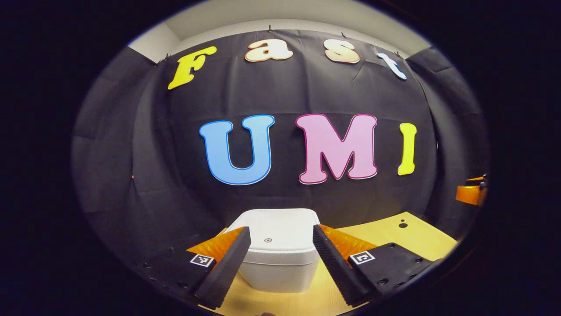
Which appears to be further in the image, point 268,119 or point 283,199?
point 283,199

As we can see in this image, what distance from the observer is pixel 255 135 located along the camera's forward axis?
1.768 ft

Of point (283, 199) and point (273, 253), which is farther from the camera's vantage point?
point (283, 199)

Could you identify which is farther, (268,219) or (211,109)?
(211,109)

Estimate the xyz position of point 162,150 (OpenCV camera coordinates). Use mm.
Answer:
(-628, -72, 550)

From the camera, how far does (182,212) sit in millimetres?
639

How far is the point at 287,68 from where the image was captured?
0.48 meters

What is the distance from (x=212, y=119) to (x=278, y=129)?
0.972ft

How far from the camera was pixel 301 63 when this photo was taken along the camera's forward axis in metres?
0.47

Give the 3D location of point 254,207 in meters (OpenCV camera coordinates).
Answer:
(-0.123, 0.242, 0.618)

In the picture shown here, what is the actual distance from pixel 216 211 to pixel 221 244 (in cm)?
66.5

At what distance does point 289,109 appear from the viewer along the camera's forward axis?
1.703 feet

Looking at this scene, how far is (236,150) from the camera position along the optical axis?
55.7 centimetres

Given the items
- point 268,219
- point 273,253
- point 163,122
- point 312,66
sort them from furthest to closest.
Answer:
point 163,122
point 312,66
point 268,219
point 273,253

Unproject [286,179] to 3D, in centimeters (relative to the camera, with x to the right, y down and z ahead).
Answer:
(2.5, 8.0, 57.3)

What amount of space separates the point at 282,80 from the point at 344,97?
0.27 metres

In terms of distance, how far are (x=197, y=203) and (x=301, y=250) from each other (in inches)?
26.50

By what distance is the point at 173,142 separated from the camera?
1.843 feet

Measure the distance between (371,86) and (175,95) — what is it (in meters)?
0.98

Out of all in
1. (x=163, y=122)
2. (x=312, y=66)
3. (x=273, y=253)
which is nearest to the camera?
(x=273, y=253)

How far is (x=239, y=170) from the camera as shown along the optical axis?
1.856ft

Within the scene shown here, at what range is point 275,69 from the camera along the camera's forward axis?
0.49m

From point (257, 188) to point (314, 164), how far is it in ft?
0.88
